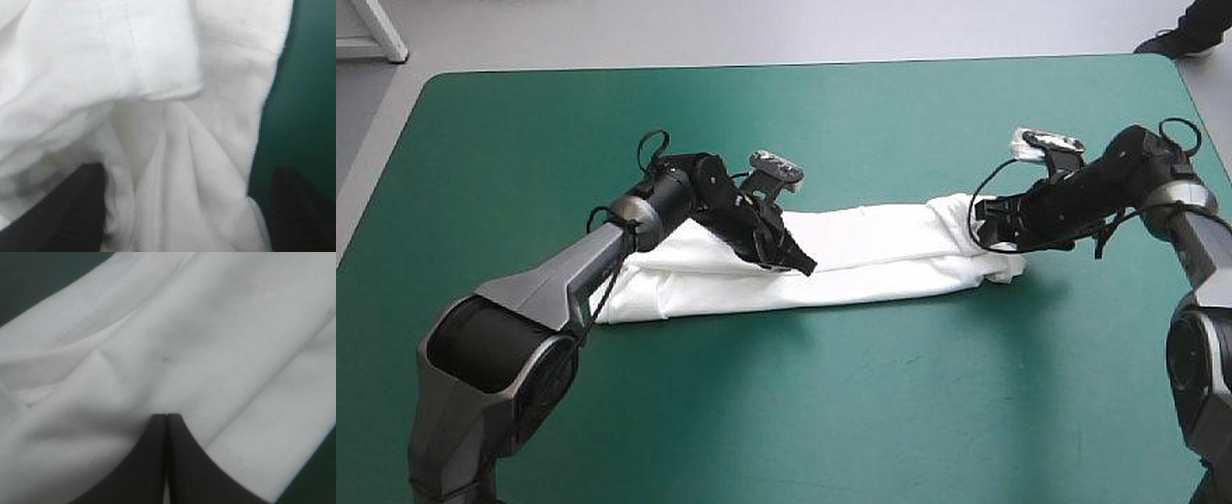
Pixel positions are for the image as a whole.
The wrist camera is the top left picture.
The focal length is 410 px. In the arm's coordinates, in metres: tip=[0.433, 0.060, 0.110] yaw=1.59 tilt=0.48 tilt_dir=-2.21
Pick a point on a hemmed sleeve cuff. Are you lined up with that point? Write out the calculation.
Hemmed sleeve cuff: pixel (151, 32)
Spot straight below the gripper: (196, 186)
Gap right in the picture ≈ -0.001 m
Gap up in the picture ≈ 0.047 m
Picture right, in the arm's axes = (cos(yaw), sin(yaw)) = (cos(1.59), sin(1.59)) = (-0.019, 1.000)
Picture up, in the arm's axes = (-sin(yaw), cos(yaw)) = (-1.000, -0.019)
Move = gap right × picture right + gap up × picture up = -0.001 × (-0.019, 1.000) + 0.047 × (-1.000, -0.019) = (-0.047, -0.002) m
New position = tip + move = (0.433, 0.060) + (-0.047, -0.002) = (0.386, 0.058) m
Length of the move = √((-0.047)² + (-0.002)²) = 0.047 m
Lined up (within 0.02 m)? 0.047 ≥ 0.02, so no
